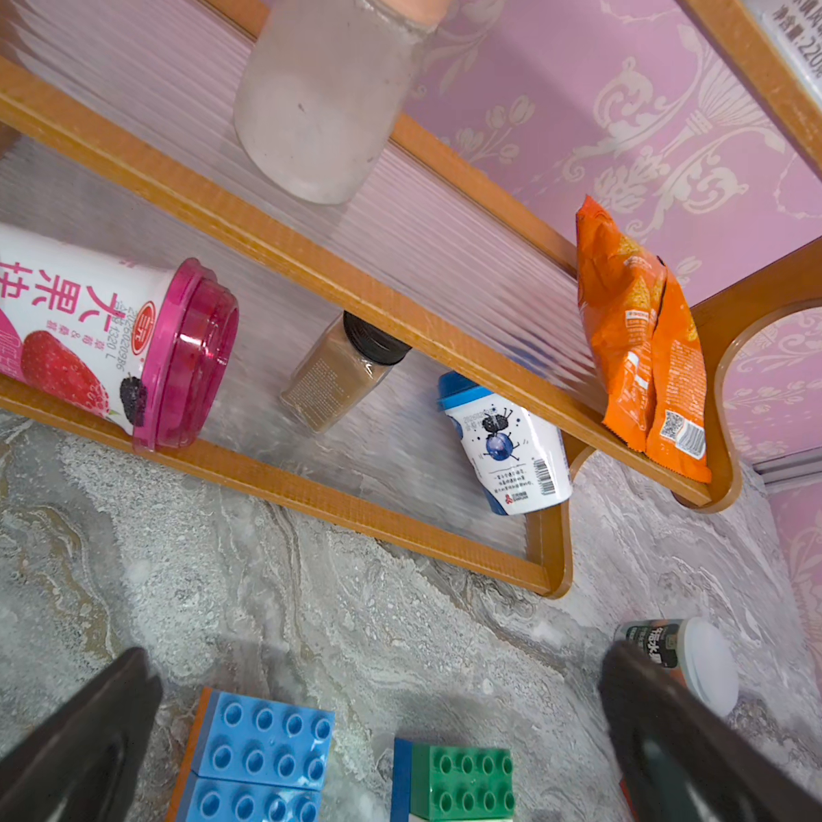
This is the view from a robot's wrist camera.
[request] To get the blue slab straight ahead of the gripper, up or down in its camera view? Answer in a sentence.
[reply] The gripper should go down.
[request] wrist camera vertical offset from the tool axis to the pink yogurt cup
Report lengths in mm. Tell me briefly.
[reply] Should be 20 mm up.
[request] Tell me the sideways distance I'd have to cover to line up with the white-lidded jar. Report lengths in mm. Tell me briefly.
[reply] Should be 265 mm to the right.
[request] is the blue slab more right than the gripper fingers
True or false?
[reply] False.
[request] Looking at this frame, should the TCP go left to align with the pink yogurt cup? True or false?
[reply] True.
